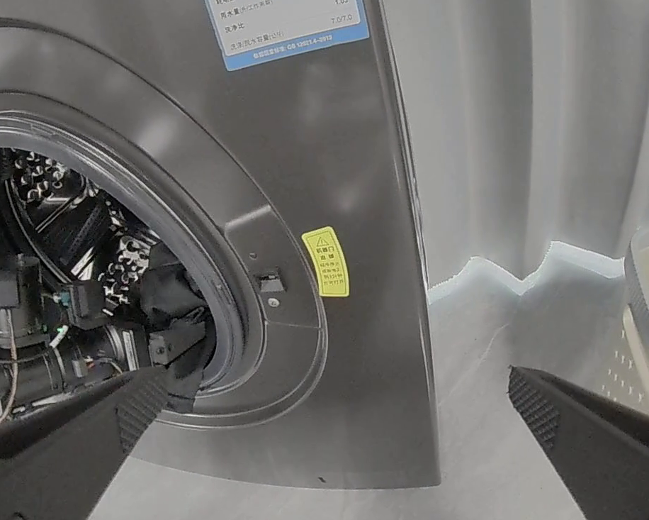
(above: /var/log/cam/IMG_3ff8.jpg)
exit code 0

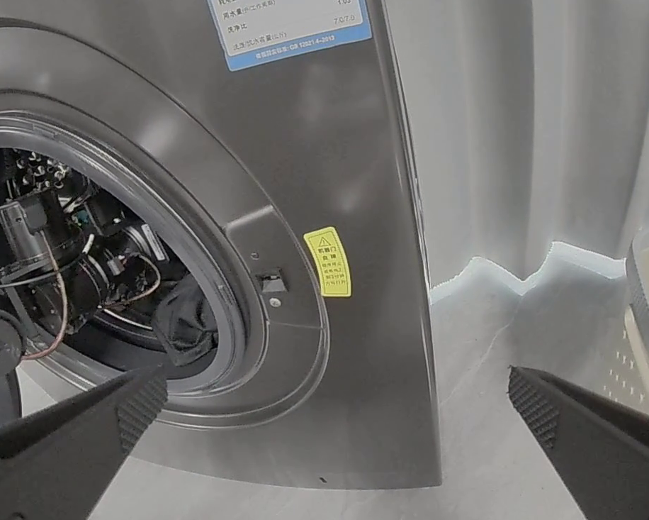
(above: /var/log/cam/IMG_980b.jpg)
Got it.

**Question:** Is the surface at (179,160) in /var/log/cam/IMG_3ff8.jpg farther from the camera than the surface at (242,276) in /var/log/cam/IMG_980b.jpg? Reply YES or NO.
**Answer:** NO.

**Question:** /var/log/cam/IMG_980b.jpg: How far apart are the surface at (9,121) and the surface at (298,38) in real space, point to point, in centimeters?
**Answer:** 21.1

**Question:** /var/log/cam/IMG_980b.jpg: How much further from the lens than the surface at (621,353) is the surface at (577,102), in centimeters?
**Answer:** 16.9

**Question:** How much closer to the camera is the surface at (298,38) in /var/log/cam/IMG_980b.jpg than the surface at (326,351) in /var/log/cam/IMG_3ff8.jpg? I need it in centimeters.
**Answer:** 14.7

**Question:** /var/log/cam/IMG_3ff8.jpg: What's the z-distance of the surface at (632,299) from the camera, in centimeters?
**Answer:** 29.8

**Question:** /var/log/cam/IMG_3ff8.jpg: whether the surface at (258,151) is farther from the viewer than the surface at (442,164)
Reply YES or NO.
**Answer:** NO.

